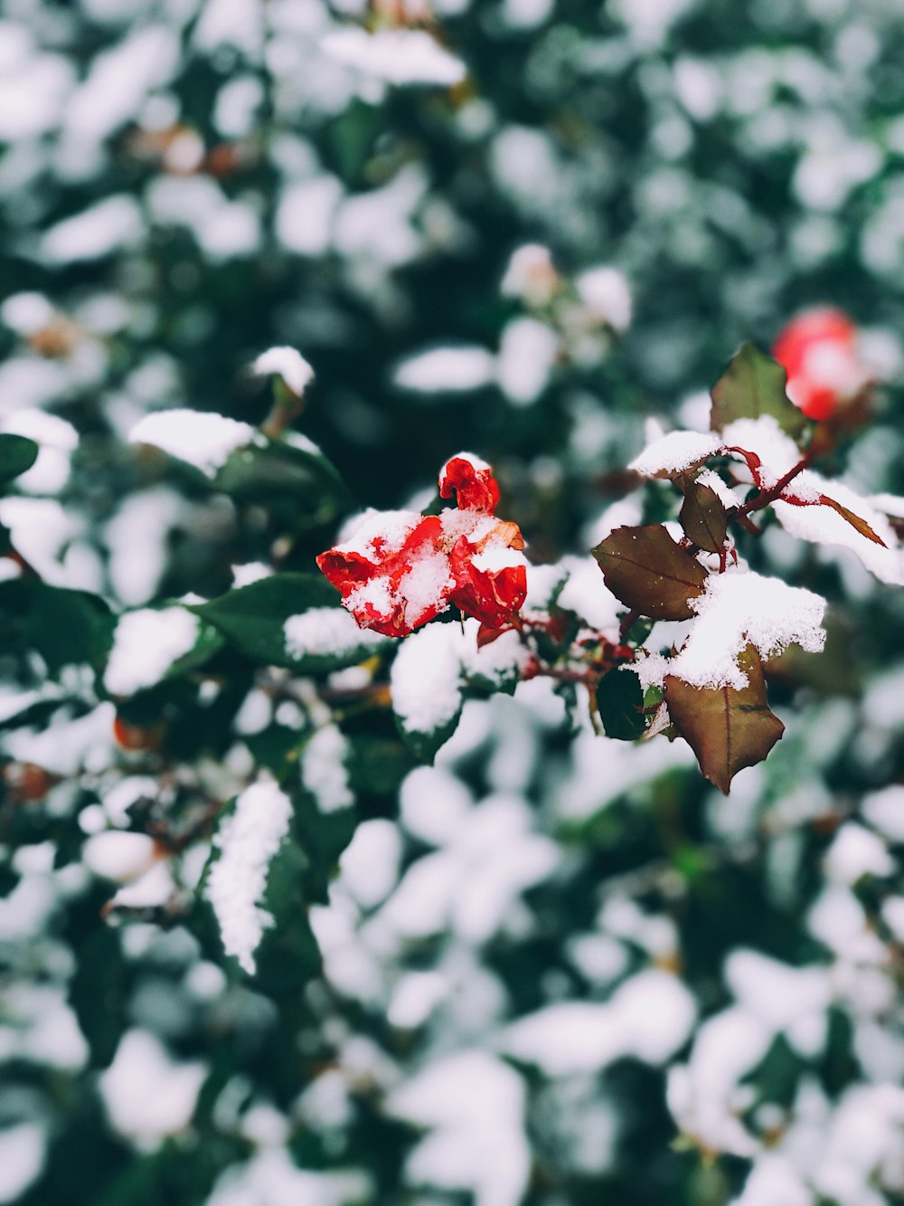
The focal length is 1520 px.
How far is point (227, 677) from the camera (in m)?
0.422
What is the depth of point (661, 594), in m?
0.300
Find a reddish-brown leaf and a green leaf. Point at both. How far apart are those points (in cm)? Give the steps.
Reddish-brown leaf: at (725, 721), depth ~ 29.2 cm
Green leaf: at (270, 618), depth ~ 34.6 cm
Gap in the image plane ~ 9.6 cm
Depth gap = 34.6 - 29.2 = 5.4 cm
Straight-line distance = sqrt(gap in the image plane**2 + depth gap**2) = sqrt(9.6**2 + 5.4**2) = 11.0 cm
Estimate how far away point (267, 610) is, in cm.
34.6
